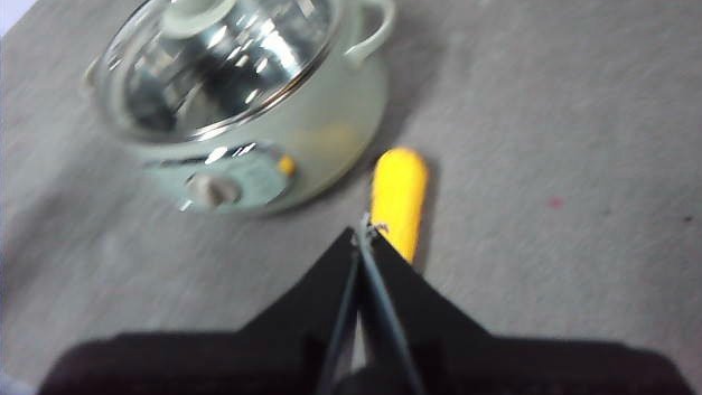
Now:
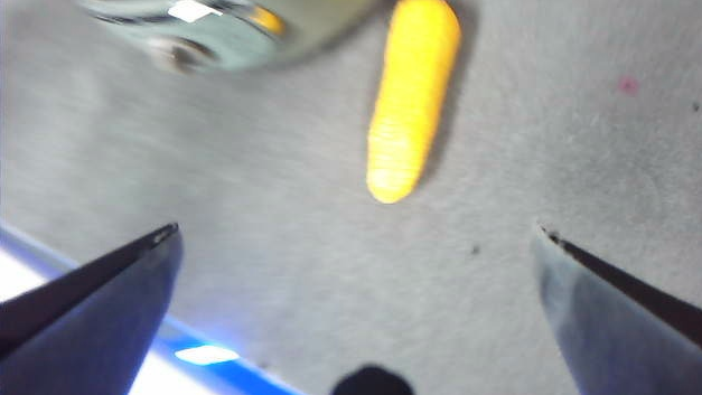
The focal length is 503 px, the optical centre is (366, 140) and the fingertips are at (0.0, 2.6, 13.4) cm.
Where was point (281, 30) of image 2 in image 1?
[293, 172]
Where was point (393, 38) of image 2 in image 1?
[378, 182]
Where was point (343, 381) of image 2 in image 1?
out of view
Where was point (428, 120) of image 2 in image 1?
[411, 239]
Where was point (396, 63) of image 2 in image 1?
[382, 195]
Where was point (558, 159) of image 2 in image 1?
[515, 261]
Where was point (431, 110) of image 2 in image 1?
[413, 232]
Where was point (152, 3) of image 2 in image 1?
[198, 148]
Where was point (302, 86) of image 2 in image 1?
[305, 229]
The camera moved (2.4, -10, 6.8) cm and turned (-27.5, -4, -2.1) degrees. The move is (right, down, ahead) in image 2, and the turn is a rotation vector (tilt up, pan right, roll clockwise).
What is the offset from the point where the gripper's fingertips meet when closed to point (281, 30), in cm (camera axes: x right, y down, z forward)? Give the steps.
Same point in image 1: (293, 172)
Lens distortion: small
Without the rotation = (293, 172) rotated by (27.5, 4, 2.1) degrees = (328, -84)
Disparity in y = -84 - 30 = -114 px
Pixels from centre = -84 - 140 = -224 px
Depth = (focal length × move down - pixels from centre × move ahead) / disparity = (503 × (-10) - (-224) × 6.8) / (-114) = (-5030 - (-1523.2)) / (-114) = -3506.8 / (-114) = 30.8 cm
Right of the camera = (x - centre x) × depth / focal length = (281 - 366) × 30.8 / 503 = -5.2 cm
Down from the camera = (y - centre y) × depth / focal length = (30 - 140) × 30.8 / 503 = -6.7 cm
From the fingertips = (right, down, depth) - fingertips = (-5.2, -6.7, 30.8) - (0.0, 2.6, 13.4) = (-5.2, -9.3, 17.4) cm
Is that point where the fingertips would close? no
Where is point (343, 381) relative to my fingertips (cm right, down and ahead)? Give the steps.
Same point in image 1: out of view, so can't triangulate
Depth by eye ≈ 32.3 cm
Right of the camera = (x - centre x) × depth / focal length = (343 - 366) × 32.3 / 503 = -1.5 cm
Down from the camera = (y - centre y) × depth / focal length = (381 - 140) × 32.3 / 503 = 15.5 cm
From the fingertips = (right, down, depth) - fingertips = (-1.5, 15.5, 32.3) - (0.0, 2.6, 13.4) = (-1.5, 12.9, 18.9) cm
Is that point where the fingertips would close? no
